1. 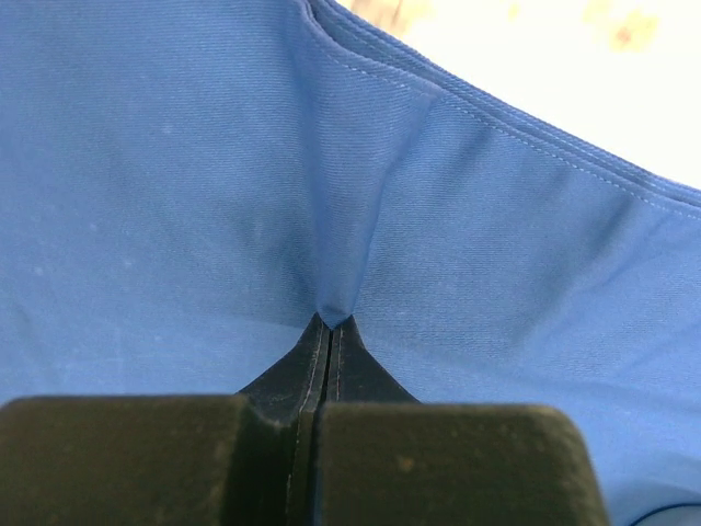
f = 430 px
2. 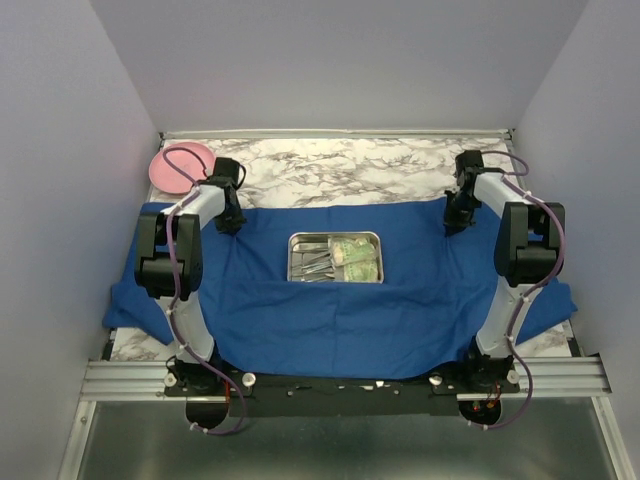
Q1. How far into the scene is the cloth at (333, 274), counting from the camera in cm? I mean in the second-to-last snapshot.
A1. 13.6 centimeters

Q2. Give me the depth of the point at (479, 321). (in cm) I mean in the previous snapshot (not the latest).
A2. 14.4 centimeters

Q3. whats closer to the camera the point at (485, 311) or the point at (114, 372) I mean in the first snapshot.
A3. the point at (485, 311)

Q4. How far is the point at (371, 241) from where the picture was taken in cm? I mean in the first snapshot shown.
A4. 13.4 centimeters

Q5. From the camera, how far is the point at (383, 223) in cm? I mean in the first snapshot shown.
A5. 13.0 centimeters

